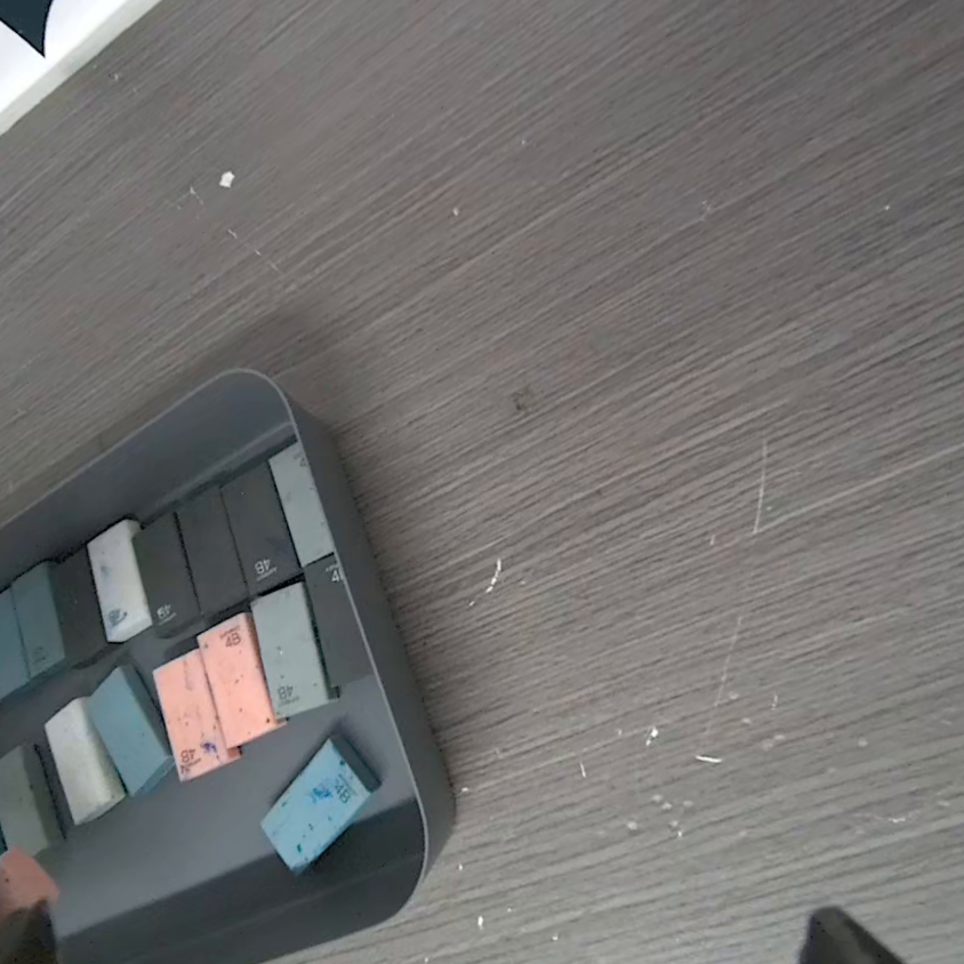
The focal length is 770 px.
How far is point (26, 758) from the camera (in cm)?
35.8
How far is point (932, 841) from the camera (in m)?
0.22
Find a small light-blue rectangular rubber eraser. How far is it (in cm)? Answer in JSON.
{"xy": [337, 784], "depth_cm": 28.7}
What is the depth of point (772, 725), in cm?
23.7
